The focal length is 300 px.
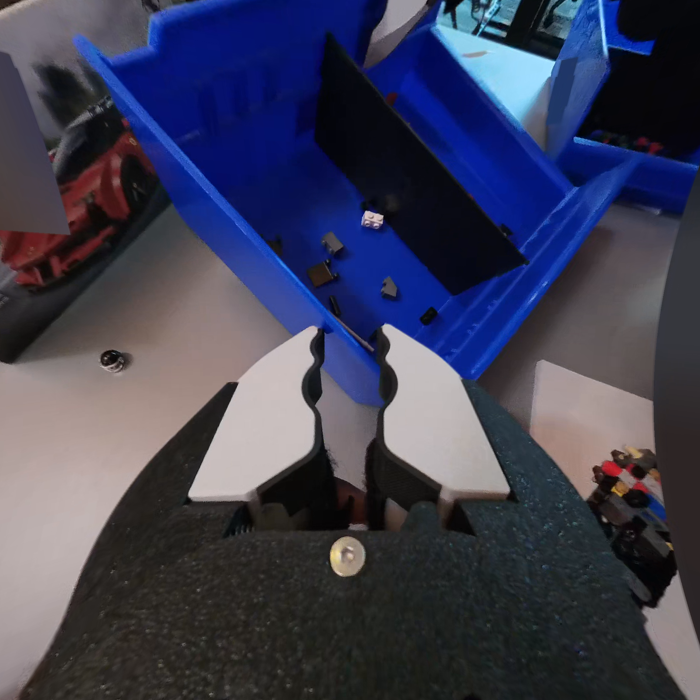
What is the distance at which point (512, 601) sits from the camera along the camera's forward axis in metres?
0.045

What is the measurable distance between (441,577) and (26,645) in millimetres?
244

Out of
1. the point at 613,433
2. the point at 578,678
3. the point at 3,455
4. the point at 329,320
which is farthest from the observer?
the point at 613,433

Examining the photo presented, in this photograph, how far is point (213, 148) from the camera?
7.52 inches

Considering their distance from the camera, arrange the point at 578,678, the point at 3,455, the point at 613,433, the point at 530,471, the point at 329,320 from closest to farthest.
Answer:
1. the point at 578,678
2. the point at 530,471
3. the point at 329,320
4. the point at 3,455
5. the point at 613,433

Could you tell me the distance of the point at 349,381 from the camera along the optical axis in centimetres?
17.6

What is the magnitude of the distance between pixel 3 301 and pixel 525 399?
1.222ft

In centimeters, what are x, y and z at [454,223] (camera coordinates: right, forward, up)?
(7.6, 21.5, 9.1)

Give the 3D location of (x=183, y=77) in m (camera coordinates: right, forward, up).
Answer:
(-0.084, 0.149, 0.137)

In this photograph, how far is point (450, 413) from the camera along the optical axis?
3.24 inches

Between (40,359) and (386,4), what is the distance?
35.5 cm

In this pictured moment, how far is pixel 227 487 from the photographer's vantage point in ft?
0.213

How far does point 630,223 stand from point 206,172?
426mm

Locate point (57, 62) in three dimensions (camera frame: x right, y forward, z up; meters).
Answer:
(-0.168, 0.169, 0.165)

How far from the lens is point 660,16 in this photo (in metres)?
0.240

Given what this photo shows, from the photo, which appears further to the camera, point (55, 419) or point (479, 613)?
point (55, 419)

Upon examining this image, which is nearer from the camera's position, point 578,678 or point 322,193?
point 578,678

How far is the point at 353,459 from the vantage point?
0.207 metres

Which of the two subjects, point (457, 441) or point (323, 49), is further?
point (323, 49)

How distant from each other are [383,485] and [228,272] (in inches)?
9.53

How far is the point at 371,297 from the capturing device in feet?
0.792

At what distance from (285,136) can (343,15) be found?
7.8 centimetres

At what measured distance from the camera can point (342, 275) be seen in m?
0.238
